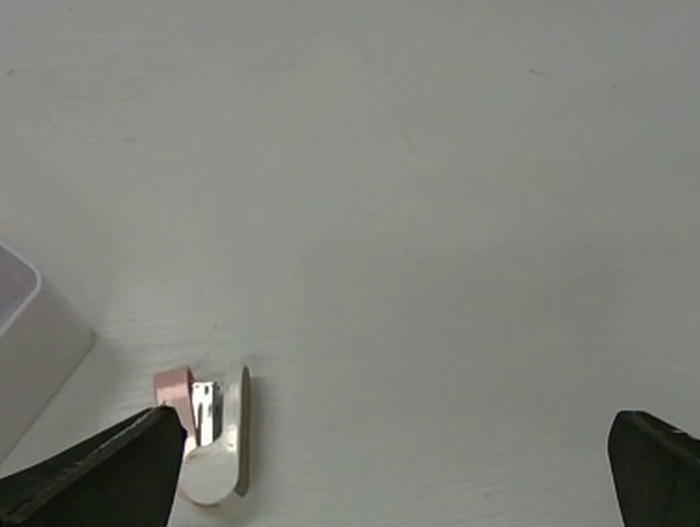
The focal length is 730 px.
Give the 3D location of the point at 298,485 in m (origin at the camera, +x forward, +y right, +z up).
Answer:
(0.329, -0.024, -0.102)

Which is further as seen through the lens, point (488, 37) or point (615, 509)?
point (488, 37)

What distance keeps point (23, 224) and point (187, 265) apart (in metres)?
0.09

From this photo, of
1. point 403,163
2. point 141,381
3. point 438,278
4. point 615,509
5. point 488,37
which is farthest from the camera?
point 488,37

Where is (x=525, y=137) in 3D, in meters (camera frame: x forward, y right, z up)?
(0.409, 0.098, 0.070)

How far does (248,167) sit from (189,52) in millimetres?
85

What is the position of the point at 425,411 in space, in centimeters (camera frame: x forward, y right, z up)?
(34.3, 3.6, -7.1)

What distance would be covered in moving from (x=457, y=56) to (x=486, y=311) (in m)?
0.16

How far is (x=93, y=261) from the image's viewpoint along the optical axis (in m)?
0.38

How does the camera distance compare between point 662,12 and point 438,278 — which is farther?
point 662,12

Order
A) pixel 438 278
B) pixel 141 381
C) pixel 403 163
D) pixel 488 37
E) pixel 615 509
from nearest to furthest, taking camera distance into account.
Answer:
pixel 615 509 < pixel 141 381 < pixel 438 278 < pixel 403 163 < pixel 488 37

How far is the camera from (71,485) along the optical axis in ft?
0.34

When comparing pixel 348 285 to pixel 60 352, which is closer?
pixel 60 352

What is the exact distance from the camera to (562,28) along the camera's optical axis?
1.452 ft

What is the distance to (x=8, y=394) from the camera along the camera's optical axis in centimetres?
31.1

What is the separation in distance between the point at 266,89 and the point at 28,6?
153 millimetres

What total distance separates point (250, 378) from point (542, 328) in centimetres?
14.7

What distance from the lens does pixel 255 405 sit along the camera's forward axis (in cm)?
34.5

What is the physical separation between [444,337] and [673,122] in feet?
0.62

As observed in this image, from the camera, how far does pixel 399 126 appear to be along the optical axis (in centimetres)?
41.2

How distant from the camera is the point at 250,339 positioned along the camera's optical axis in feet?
1.18

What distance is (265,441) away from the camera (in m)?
0.34

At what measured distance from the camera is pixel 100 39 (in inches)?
17.20
